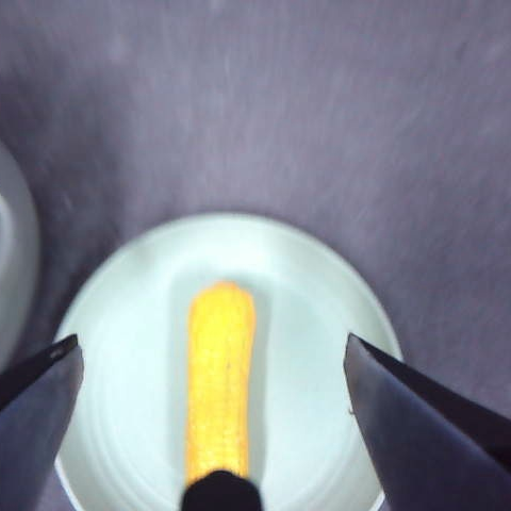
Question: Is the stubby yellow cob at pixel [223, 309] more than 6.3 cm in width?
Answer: No

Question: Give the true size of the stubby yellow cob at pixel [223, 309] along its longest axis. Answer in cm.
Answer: 9.8 cm

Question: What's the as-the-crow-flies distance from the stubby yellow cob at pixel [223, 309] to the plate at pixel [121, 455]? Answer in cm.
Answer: 10.4 cm

